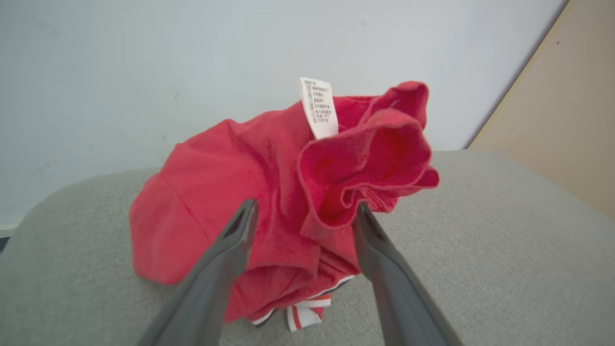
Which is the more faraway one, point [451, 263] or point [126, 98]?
Point [126, 98]
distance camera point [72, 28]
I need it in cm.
30.3 cm
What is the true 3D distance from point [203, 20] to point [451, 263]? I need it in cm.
48.1 cm
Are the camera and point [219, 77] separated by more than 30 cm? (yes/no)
Yes
